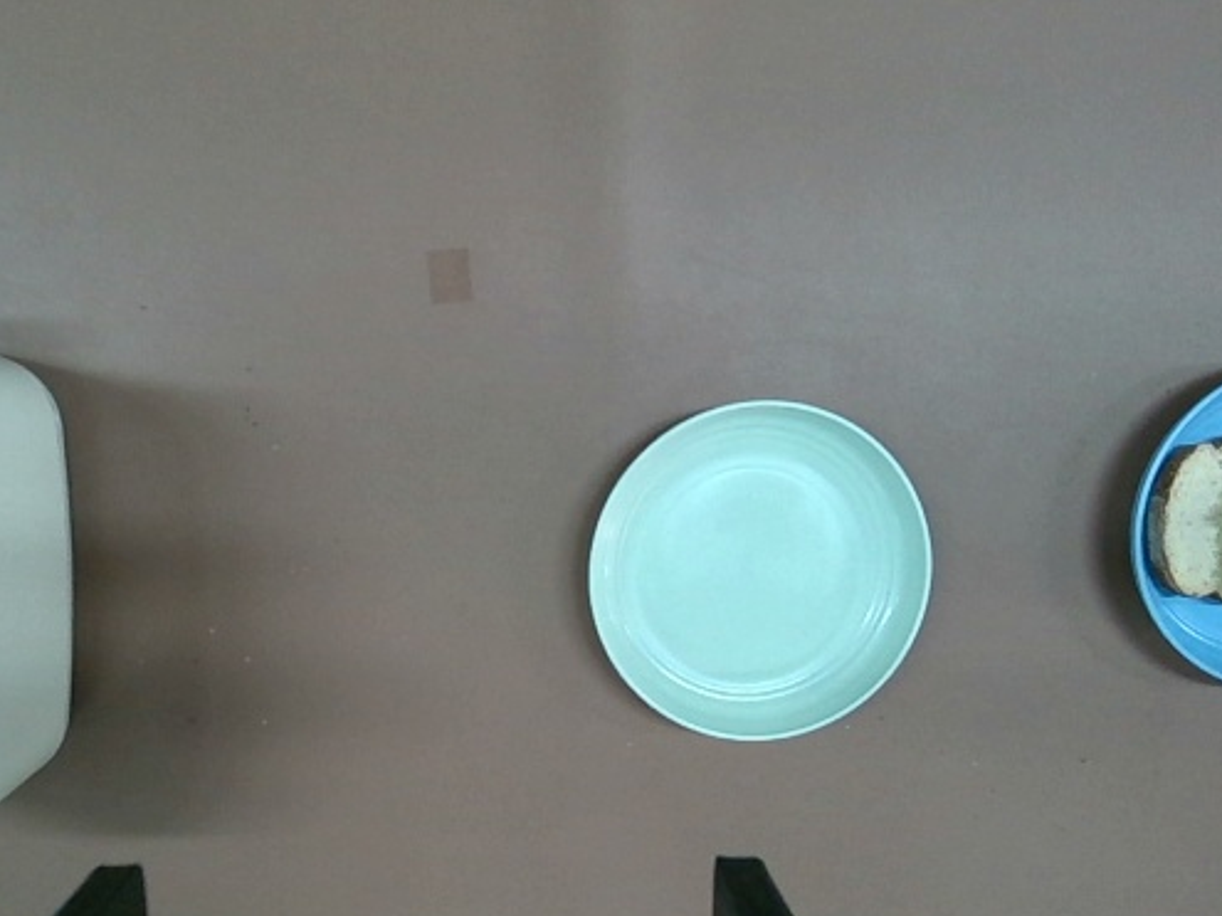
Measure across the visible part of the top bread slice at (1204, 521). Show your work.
Physical size ≈ 9.0 cm
Edge pixels: (1200, 597), (1209, 444)
Apparent size = √((1209 - 1200)² + (597 - 444)²) = 153 px
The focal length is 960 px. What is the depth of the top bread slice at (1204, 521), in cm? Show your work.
Depth = focal length × physical size / apparent size = 960 × 9.0 / 153 = 56.5 cm
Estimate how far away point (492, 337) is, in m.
0.552
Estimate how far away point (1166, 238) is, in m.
0.551
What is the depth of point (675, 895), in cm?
59.6
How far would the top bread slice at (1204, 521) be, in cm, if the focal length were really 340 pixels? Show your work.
Depth = focal length × physical size / apparent size = 340 × 9.0 / 153 = 20.0 cm
